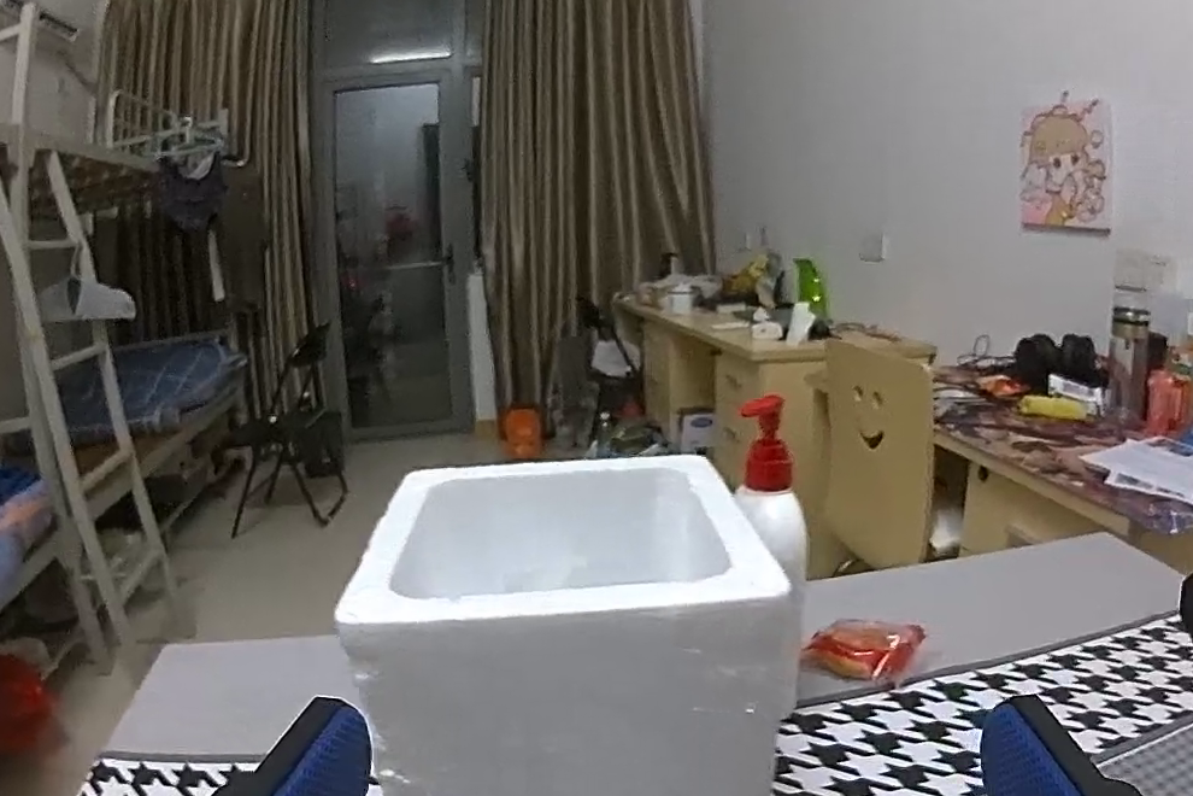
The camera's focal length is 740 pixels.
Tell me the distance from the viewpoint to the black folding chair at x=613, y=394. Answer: 128 in
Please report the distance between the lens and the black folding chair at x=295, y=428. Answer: 112 in
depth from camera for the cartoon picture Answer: 56 in
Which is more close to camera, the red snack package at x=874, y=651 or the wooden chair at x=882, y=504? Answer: The red snack package
